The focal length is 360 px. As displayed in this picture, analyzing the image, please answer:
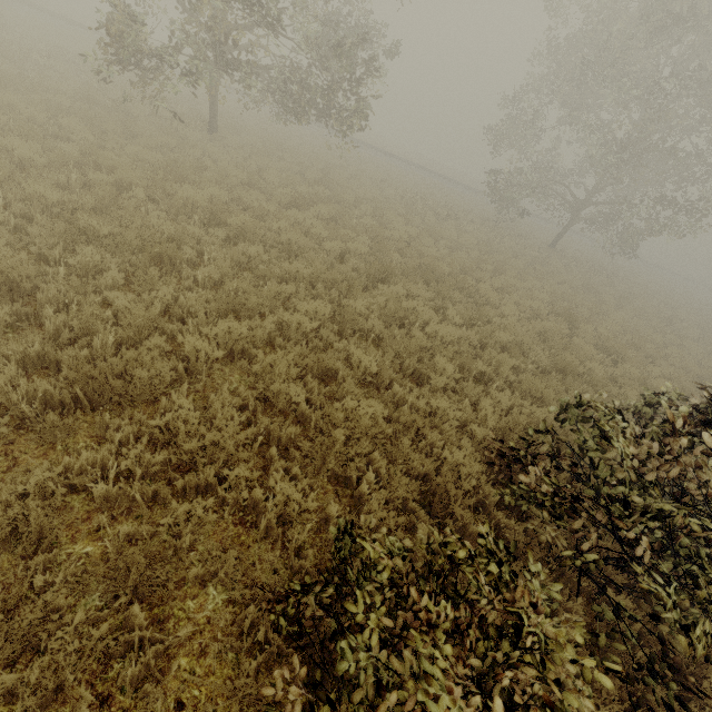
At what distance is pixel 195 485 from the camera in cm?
366

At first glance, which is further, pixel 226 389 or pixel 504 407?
pixel 504 407

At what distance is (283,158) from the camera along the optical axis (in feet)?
54.9

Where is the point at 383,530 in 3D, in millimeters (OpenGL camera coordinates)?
(191, -1220, -2494)

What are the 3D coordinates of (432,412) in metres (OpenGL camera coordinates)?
(1.37, -1.01, -6.39)

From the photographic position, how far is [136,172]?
8.55 m

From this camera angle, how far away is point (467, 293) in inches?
448

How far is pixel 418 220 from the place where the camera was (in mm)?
16891

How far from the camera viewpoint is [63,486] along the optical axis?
331 cm

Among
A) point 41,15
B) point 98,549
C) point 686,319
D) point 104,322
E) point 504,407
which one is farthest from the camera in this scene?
point 41,15

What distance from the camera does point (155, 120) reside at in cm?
1330

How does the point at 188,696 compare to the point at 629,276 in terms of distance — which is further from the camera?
the point at 629,276

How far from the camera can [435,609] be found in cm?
195

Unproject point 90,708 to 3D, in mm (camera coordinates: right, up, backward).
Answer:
(-1655, -2196, -2221)

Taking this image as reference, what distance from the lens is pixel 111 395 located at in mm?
4199

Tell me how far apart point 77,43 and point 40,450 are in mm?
29397

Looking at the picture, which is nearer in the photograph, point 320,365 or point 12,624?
point 12,624

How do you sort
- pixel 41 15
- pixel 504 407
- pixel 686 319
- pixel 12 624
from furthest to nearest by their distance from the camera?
1. pixel 41 15
2. pixel 686 319
3. pixel 504 407
4. pixel 12 624

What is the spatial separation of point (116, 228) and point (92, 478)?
17.1ft

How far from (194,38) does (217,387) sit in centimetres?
1310

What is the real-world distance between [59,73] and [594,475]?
22.5 meters

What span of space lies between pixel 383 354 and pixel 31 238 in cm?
613

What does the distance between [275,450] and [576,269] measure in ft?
80.2
